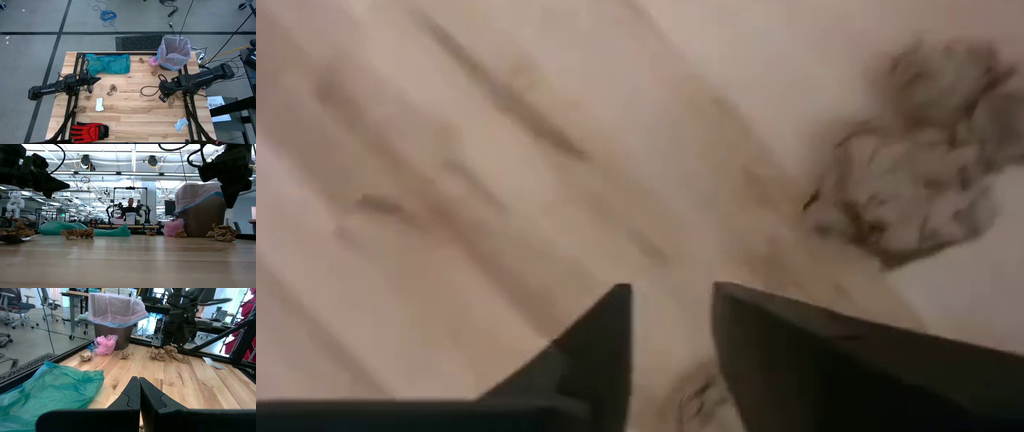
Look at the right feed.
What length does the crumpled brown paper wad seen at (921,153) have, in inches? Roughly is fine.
3 inches
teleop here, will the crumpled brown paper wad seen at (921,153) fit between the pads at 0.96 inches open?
Nope
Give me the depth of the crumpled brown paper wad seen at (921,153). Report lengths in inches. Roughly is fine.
7 inches
